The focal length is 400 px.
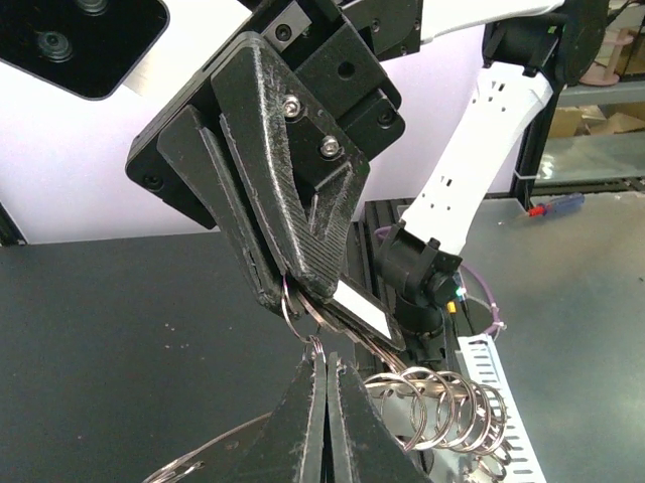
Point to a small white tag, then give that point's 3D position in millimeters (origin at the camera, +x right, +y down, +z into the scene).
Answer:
(362, 309), at (12, 20, 121)

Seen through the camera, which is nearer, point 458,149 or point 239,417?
point 458,149

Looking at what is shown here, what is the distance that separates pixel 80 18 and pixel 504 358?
510 mm

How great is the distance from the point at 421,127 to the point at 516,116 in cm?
30.9

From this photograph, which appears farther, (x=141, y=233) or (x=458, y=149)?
(x=141, y=233)

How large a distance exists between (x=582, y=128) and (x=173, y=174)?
3.004 meters

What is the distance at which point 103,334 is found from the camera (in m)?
0.555

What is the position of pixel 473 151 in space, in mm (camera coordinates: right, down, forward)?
(152, -94, 402)

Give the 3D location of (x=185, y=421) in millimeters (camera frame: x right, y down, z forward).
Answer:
(-156, 201, 445)

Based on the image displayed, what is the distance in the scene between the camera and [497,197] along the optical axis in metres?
0.751

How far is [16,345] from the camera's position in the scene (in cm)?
54.9

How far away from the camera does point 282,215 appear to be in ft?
0.328

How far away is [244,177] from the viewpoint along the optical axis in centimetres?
11.0

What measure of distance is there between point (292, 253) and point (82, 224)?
2.790ft

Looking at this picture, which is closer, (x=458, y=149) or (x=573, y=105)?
(x=458, y=149)

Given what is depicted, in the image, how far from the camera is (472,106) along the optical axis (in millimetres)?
410

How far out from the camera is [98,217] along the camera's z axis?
78.6cm

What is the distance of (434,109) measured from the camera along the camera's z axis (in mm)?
669
